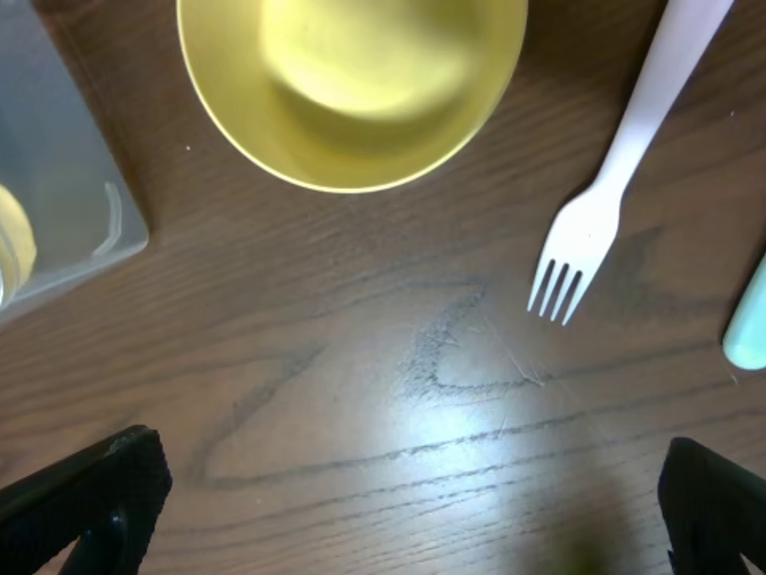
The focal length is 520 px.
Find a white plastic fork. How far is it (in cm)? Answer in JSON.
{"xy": [586, 226], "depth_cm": 21.4}
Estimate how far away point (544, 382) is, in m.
0.24
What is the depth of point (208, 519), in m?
0.28
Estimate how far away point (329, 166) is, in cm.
20.2
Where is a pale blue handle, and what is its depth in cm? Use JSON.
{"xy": [763, 320], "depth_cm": 21.0}
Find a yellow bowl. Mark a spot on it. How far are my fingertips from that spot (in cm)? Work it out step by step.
Where the fingertips would meet: at (404, 475), depth ≈ 9.5 cm
Yellow bowl: at (351, 87), depth ≈ 21.8 cm
Forward = object depth - fingertip depth = 21.8 - 9.5 = 12.3 cm
Right of the fingertips ≈ -2.2 cm
Down from the fingertips ≈ -11.8 cm
Total distance = sqrt(forward^2 + right^2 + down^2) = sqrt(12.3^2 + (-2.2)^2 + (-11.8)^2) = 17.2 cm
